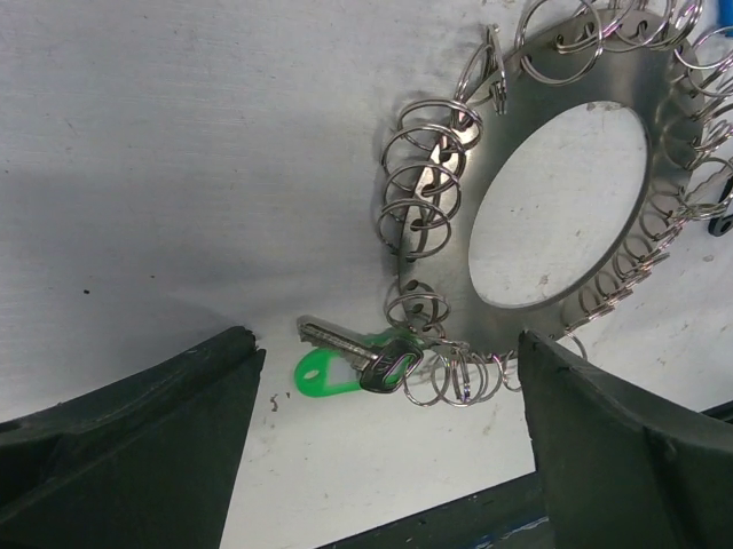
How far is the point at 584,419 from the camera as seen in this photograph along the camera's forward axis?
0.09m

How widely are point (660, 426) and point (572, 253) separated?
0.14 m

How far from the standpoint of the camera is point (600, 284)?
0.720 ft

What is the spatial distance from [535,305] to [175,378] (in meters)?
0.15

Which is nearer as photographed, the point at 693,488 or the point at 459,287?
the point at 693,488

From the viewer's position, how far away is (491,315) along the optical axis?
7.84 inches

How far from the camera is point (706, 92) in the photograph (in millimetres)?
179

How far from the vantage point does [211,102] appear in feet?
0.37

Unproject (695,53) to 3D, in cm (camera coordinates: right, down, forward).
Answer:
(11.7, -7.8, 16.7)

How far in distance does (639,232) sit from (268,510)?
20.1 centimetres

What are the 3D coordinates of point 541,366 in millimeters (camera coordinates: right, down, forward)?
(43, 23, 118)

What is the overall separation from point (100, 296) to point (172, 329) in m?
0.02

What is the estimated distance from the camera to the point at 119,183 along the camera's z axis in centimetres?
11.6

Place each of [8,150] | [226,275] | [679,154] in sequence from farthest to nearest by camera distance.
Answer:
[679,154], [226,275], [8,150]

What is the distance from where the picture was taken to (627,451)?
72 mm

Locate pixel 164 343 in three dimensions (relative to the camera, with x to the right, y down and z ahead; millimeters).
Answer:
(-57, 20, 143)

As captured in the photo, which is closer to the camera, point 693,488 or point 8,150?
point 693,488

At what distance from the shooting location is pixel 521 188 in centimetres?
16.8

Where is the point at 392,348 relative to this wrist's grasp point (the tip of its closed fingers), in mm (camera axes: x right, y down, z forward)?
(4, 8, 30)

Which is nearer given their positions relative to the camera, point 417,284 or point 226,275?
point 226,275

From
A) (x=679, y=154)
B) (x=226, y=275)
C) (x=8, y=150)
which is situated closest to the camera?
(x=8, y=150)

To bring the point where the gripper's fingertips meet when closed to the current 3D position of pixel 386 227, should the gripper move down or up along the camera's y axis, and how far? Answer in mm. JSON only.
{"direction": "up", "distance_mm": 33}

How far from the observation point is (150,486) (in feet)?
0.30

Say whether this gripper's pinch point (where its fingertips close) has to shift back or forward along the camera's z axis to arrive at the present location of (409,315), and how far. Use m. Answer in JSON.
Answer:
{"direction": "forward", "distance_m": 0.028}

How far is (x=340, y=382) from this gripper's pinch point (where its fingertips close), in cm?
4.2

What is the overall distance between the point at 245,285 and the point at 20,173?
2.27 inches
